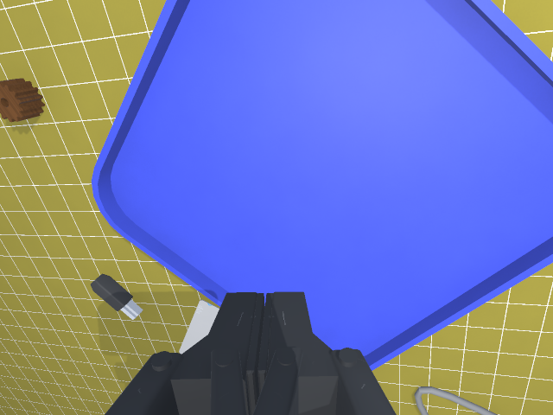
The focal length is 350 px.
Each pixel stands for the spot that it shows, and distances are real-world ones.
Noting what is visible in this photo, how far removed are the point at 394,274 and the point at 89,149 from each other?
0.797 ft

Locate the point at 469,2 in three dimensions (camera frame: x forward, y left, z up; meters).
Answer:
(0.154, -0.090, 0.096)

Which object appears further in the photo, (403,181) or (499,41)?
(403,181)

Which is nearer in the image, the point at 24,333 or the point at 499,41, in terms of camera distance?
the point at 499,41

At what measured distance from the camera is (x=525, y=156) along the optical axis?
181 millimetres

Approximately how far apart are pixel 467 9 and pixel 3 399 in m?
0.705

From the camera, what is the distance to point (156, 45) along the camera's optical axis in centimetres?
20.4

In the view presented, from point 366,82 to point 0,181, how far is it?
1.032 feet

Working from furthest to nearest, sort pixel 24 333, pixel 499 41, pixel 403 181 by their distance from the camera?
1. pixel 24 333
2. pixel 403 181
3. pixel 499 41

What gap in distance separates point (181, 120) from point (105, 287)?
181 millimetres

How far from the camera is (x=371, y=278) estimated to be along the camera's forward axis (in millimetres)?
249

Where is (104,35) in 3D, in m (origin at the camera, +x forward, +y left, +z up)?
(0.228, 0.106, 0.107)

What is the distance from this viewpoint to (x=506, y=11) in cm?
15.8

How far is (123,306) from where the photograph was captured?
330 mm

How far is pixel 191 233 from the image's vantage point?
0.918ft

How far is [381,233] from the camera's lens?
23.0 centimetres

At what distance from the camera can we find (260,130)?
0.222 m
